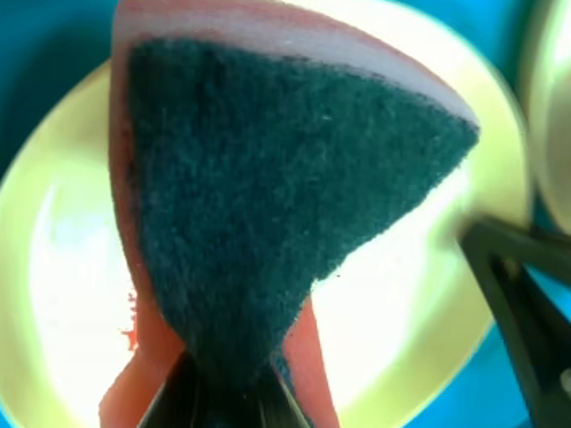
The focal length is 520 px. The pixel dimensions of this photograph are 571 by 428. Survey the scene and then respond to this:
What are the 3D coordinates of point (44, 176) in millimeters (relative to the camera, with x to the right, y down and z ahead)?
(-69, -11, 143)

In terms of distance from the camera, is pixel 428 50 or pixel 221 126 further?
pixel 428 50

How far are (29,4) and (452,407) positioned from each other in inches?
9.70

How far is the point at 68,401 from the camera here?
177 mm

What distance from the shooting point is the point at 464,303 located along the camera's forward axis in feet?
0.733

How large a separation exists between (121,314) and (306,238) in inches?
4.30

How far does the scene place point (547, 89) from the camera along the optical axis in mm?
196

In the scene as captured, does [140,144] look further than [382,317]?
No

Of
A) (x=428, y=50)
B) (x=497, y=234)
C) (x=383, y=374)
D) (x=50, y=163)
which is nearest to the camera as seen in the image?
(x=50, y=163)

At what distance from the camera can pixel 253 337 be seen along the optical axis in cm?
8.4

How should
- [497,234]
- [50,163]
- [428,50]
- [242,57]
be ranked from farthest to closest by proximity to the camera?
[497,234]
[428,50]
[50,163]
[242,57]

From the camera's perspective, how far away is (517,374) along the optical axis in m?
0.198

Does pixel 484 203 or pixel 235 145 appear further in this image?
pixel 484 203

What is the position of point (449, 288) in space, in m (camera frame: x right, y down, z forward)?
(0.066, 0.030, 0.222)

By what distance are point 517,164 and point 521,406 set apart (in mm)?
144

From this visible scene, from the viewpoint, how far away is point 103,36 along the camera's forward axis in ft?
0.446

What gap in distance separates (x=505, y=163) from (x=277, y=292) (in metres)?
0.144

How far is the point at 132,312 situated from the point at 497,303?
5.23 inches

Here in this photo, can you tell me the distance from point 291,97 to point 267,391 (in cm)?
4.4

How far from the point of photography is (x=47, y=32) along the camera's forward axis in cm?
13.0

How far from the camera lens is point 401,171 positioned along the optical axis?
0.287ft

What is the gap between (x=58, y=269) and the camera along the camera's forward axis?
157mm

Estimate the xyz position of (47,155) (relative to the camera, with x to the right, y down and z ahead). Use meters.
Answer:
(-0.067, -0.017, 0.140)
